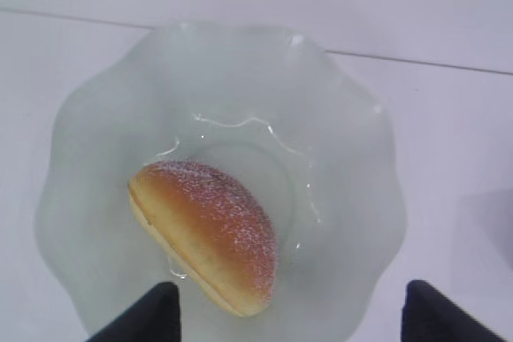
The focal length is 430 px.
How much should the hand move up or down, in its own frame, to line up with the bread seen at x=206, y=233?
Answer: down: 3.4 centimeters
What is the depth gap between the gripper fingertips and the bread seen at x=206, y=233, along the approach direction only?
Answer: 12.0 centimeters
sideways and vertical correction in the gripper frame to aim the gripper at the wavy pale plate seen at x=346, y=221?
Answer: right: 4.0 centimeters and down: 5.1 centimeters
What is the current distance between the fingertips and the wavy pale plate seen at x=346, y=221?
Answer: 18.8 centimeters
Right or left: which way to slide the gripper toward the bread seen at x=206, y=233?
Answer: left
